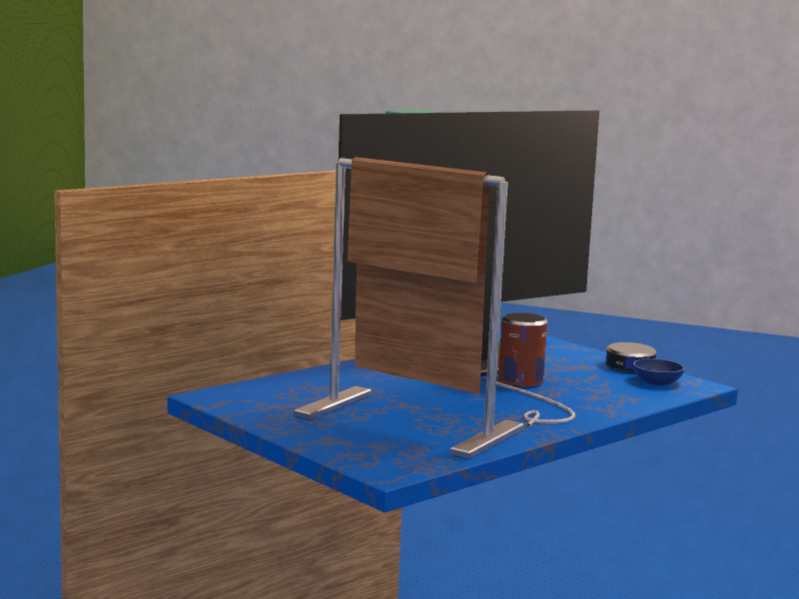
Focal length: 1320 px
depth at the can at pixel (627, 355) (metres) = 2.2
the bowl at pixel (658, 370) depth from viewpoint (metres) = 2.2
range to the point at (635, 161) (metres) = 5.6
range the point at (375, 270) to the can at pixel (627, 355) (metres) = 0.5
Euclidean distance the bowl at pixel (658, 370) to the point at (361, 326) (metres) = 0.6
